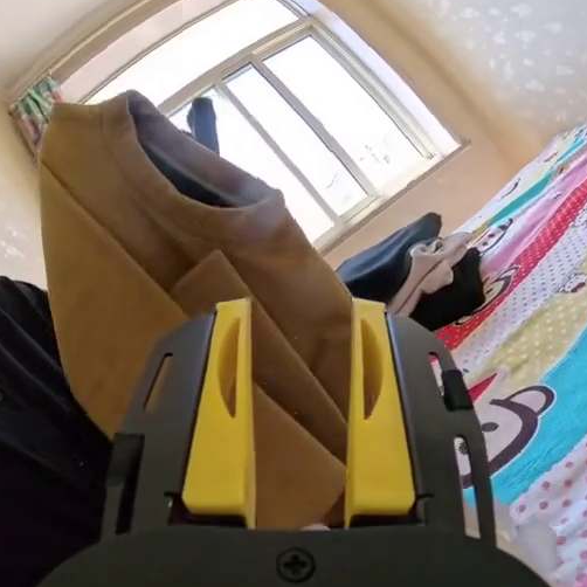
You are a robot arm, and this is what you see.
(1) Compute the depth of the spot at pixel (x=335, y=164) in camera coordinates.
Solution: Roughly 2055 millimetres.
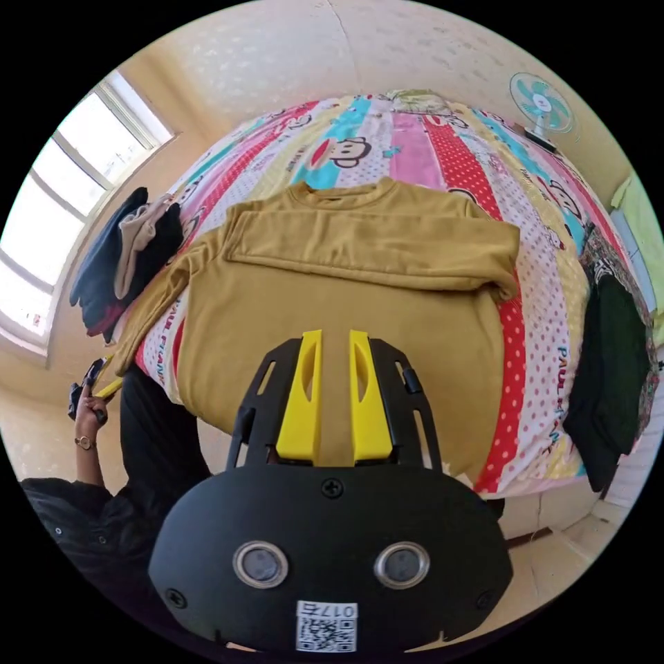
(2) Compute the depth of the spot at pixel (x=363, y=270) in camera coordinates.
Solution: Roughly 258 millimetres.
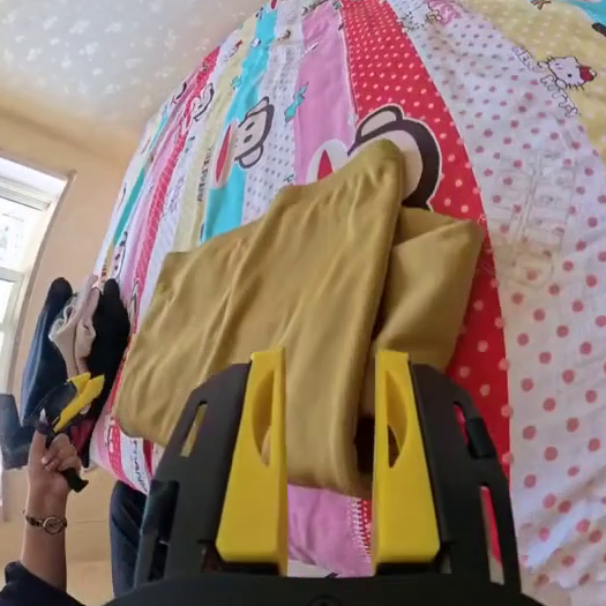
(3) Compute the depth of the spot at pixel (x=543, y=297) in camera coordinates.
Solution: Roughly 200 millimetres.
